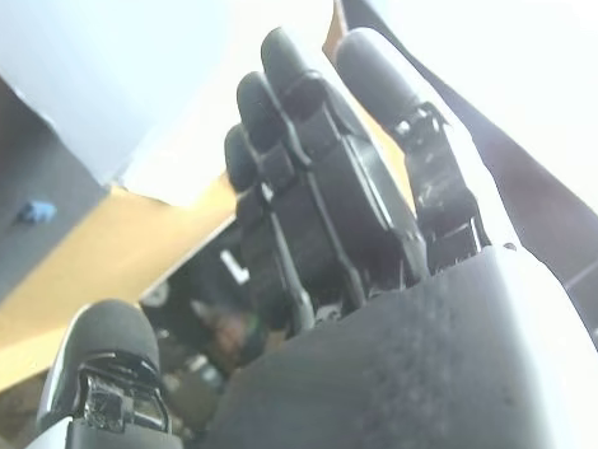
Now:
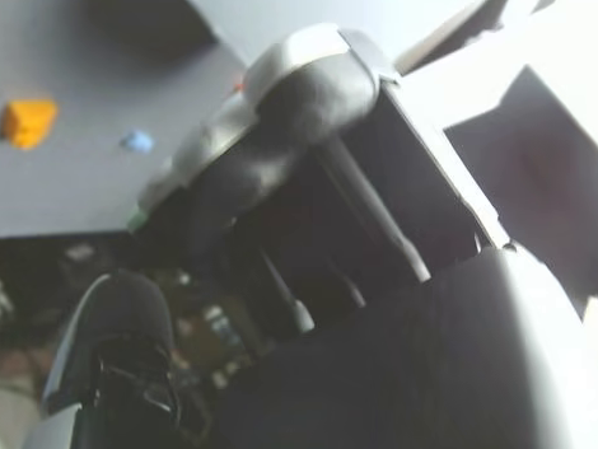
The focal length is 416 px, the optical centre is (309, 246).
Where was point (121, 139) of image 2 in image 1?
[16, 213]
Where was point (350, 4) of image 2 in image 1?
[142, 48]
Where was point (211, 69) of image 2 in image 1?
hidden
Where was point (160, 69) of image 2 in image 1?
[37, 137]
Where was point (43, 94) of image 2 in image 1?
out of view
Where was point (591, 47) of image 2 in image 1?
[474, 44]
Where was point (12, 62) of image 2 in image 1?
out of view
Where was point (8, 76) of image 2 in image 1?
out of view
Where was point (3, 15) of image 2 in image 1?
out of view
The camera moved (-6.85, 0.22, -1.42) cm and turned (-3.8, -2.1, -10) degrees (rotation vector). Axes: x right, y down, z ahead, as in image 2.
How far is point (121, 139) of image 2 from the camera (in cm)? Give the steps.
Same point in image 1: (16, 213)
Lens distortion: small
Corrected for the turn = (16, 213) rotated by (3.8, 2.1, 10) degrees = (47, 138)
Disparity in x = 47 - 121 = -74 px
Pixels from centre = 47 - 309 = -262 px
Depth = (focal length * move right - pixels from centre * move ahead) / disparity = (416 * (-6.85) - (-262) * (-1.42)) / (-74) = (-2849.6 - 372.04) / (-74) = -3221.64 / (-74) = 43.5 cm
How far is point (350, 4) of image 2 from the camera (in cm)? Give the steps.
Same point in image 1: (142, 48)
Lens distortion: small
Corrected for the turn = (142, 48) rotated by (3.8, 2.1, 10) degrees = (194, -10)
Disparity in x = 194 - 350 = -156 px
Pixels from centre = 194 - 309 = -115 px
Depth = (focal length * move right - pixels from centre * move ahead) / disparity = (416 * (-6.85) - (-115) * (-1.42)) / (-156) = (-2849.6 - 163.3) / (-156) = -3012.9 / (-156) = 19.3 cm
